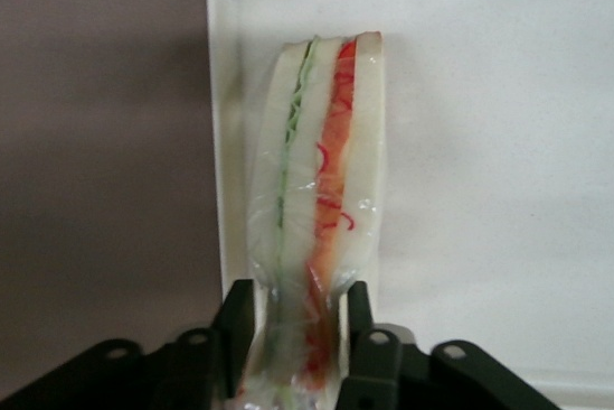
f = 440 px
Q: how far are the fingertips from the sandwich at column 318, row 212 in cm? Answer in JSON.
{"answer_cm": 4.0}
